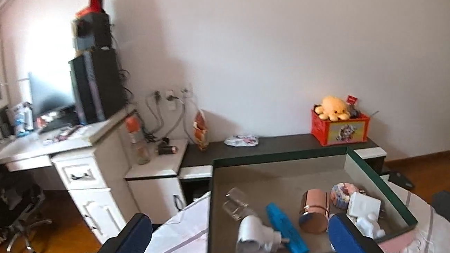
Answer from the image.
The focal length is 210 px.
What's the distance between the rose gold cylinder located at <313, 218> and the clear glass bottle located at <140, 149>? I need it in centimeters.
101.0 centimetres
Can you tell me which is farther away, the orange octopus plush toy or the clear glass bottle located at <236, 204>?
the orange octopus plush toy
